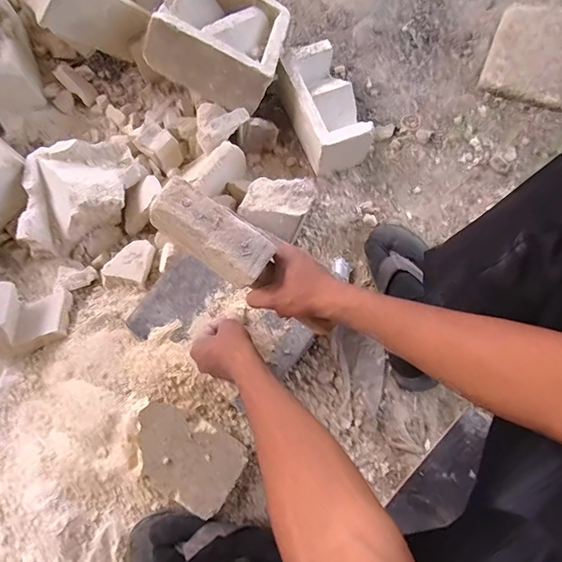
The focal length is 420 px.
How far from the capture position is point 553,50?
2.478 feet

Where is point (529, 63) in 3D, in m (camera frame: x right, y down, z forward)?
(0.453, -0.395, 0.758)

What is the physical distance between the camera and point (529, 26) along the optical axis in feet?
2.500

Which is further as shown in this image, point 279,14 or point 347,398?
point 279,14

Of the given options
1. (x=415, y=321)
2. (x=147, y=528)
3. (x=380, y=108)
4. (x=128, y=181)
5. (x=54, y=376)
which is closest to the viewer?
(x=415, y=321)

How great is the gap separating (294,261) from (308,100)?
0.367 m

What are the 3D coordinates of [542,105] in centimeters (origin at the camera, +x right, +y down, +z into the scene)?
(47.4, -31.9, 75.5)

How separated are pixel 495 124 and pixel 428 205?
205 millimetres

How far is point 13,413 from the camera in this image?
623 millimetres

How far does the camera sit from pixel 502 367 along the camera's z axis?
32.9 cm

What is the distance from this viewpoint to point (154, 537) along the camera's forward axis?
1.691 feet

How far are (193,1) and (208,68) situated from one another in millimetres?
143

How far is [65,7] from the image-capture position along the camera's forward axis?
0.674m

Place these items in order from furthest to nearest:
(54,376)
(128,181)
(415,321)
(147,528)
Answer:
(128,181) → (54,376) → (147,528) → (415,321)

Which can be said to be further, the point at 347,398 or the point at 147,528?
the point at 347,398

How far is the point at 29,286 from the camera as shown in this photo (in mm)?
707

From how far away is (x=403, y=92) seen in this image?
0.806 m

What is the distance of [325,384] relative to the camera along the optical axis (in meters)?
0.639

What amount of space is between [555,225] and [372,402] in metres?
0.375

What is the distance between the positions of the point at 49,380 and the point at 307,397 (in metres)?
0.380

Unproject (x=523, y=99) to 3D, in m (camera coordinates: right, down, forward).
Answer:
(0.443, -0.331, 0.759)

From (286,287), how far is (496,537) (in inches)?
11.28

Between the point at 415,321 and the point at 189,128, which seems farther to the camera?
the point at 189,128
